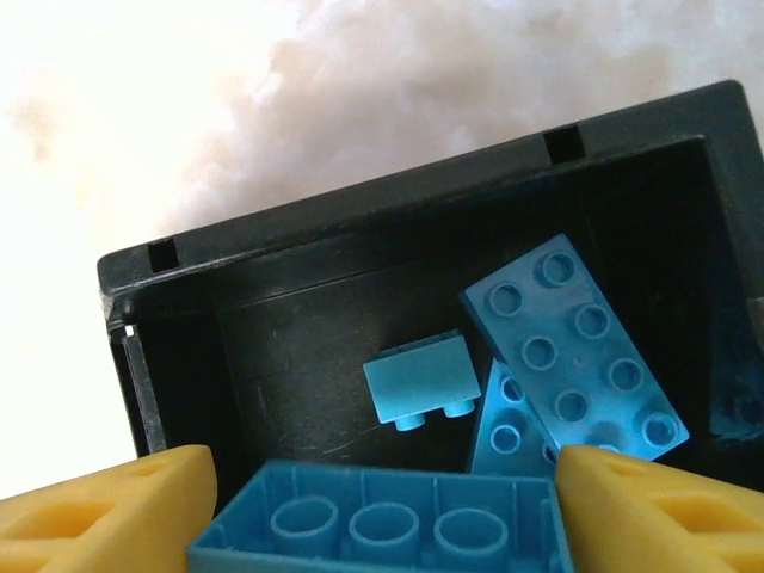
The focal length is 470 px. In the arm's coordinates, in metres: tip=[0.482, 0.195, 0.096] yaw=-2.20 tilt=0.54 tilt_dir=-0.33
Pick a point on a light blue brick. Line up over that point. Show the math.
Light blue brick: at (414, 379)
Going straight down, the gripper lands at: (385, 469)
Gap right in the picture ≈ 0.001 m
Gap up in the picture ≈ 0.012 m
Picture right, in the arm's axes = (cos(yaw), sin(yaw)) = (cos(-2.20), sin(-2.20)) = (-0.589, -0.808)
Picture up, in the arm's axes = (-sin(yaw), cos(yaw)) = (0.808, -0.589)
Move = gap right × picture right + gap up × picture up = 0.001 × (-0.589, -0.808) + 0.012 × (0.808, -0.589) = (0.009, -0.008) m
New position = tip + move = (0.482, 0.195) + (0.009, -0.008) = (0.491, 0.187) m
Length of the move = √(0.009² + (-0.008)²) = 0.012 m
Lined up to begin with (within 0.02 m)? 0.012 < 0.02, so yes
